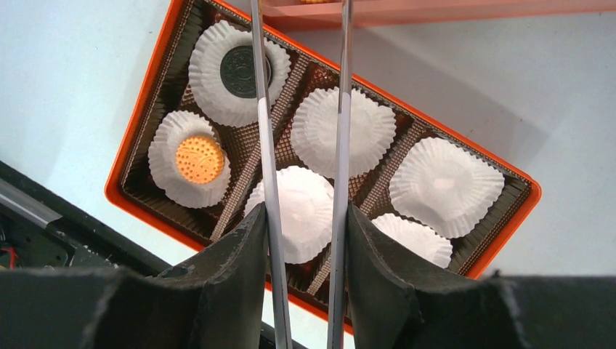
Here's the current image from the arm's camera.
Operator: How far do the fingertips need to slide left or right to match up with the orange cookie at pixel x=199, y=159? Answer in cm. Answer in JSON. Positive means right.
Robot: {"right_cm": -10.6}
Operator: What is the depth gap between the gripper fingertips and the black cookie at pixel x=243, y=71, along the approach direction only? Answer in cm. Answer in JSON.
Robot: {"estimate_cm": 16.6}
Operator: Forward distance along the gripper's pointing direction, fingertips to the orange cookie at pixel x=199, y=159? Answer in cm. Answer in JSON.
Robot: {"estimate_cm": 12.2}
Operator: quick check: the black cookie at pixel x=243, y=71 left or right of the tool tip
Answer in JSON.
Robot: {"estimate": "left"}
